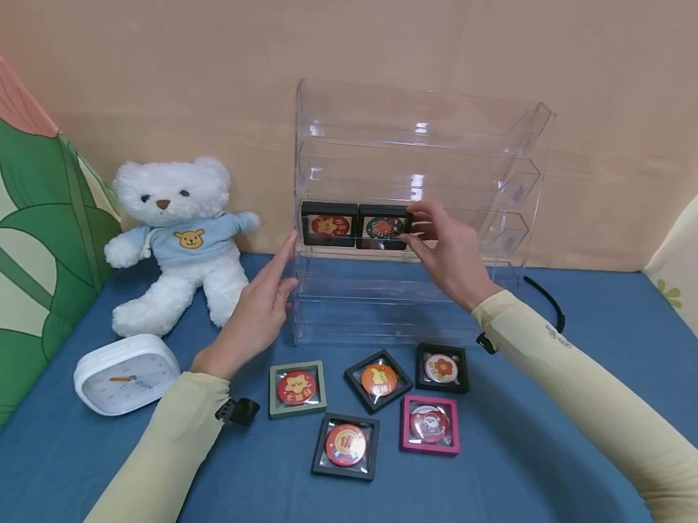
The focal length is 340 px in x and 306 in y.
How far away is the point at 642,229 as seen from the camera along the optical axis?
0.60m

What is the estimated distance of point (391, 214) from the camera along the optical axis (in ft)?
1.44

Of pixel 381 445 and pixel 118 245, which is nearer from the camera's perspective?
pixel 381 445

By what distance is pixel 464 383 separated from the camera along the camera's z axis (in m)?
0.48

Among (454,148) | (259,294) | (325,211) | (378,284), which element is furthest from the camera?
(378,284)

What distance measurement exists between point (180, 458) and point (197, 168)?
41.0 cm

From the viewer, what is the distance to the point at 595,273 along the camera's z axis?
687 millimetres

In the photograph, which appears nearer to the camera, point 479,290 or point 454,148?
point 479,290

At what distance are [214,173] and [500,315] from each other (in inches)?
17.96

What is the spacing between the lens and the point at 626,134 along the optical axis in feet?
1.43

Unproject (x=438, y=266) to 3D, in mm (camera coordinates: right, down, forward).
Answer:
(105, 7, 396)

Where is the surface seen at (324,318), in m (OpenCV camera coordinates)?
(-0.038, 0.102, 0.556)

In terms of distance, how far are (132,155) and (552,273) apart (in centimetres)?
156.3

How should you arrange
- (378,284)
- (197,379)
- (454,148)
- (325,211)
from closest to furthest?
(197,379), (325,211), (454,148), (378,284)

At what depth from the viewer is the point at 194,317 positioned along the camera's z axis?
1.783ft

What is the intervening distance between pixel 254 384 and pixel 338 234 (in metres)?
0.25

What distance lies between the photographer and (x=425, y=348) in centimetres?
51.2

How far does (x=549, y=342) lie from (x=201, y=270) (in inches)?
19.37

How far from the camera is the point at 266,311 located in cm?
39.8

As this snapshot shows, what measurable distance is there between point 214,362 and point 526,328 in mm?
325

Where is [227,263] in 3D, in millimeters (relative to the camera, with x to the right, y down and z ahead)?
(-190, 4, 560)

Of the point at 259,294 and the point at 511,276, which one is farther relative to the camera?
the point at 511,276

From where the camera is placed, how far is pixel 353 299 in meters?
0.58
